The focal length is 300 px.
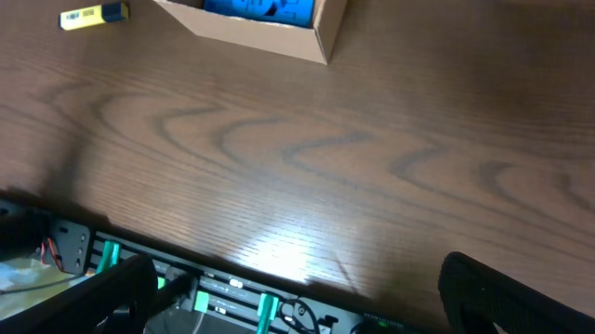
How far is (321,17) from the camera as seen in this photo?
0.944 ft

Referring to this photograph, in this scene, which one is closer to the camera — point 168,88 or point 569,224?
point 569,224

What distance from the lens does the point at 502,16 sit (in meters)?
0.338

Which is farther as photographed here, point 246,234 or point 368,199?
point 246,234

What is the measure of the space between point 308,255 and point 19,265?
0.399 meters

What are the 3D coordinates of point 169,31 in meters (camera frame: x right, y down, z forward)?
(-0.178, -0.192, 0.425)

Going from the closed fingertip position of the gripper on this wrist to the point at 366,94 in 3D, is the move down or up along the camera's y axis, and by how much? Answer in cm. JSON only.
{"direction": "up", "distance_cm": 12.2}

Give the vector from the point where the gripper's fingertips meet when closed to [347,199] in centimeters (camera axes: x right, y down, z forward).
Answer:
(6.4, 0.7, 27.5)

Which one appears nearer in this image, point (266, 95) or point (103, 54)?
point (266, 95)

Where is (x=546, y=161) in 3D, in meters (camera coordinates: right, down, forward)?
(0.275, -0.004, 0.326)

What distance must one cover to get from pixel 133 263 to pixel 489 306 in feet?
0.306

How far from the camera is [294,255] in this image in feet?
1.253

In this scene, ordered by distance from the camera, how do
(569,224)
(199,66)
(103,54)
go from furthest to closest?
(103,54) > (199,66) > (569,224)

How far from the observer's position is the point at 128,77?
43.7 centimetres

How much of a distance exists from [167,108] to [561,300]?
1.724ft

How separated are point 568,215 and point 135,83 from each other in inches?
22.22

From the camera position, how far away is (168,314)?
0.401 metres

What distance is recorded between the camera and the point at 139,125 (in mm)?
432

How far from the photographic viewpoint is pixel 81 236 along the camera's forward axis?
16.33 inches

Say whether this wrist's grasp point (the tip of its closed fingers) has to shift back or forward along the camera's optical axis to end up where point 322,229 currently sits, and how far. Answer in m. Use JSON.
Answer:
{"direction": "forward", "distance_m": 0.280}

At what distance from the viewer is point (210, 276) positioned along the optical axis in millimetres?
383

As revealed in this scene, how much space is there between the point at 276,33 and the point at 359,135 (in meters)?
0.151

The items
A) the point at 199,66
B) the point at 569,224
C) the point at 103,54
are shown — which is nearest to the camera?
the point at 569,224

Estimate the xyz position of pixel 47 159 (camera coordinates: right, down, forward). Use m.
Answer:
(-0.385, -0.010, 0.465)

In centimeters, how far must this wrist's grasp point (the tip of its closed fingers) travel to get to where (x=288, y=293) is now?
29.2

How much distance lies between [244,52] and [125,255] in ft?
1.057

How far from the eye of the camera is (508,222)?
0.332 meters
